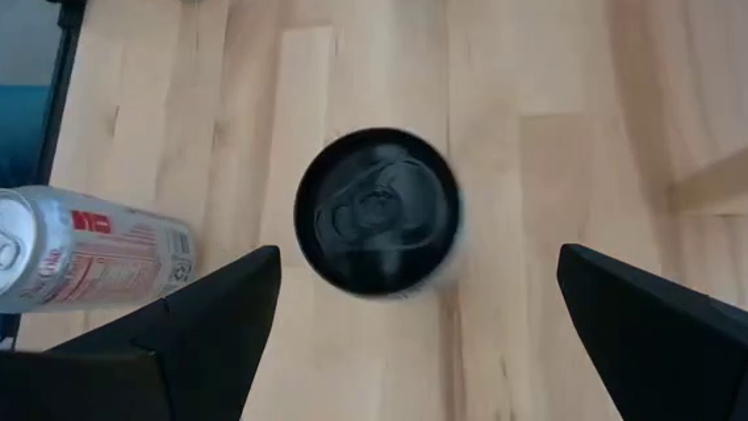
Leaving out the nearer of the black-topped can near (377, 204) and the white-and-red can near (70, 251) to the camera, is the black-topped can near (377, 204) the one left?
no

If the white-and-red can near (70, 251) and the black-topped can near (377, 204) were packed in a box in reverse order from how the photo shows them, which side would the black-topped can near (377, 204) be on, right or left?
left

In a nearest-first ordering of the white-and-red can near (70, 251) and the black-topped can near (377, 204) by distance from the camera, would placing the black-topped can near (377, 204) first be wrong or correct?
correct

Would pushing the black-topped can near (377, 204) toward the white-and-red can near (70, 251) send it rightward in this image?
no

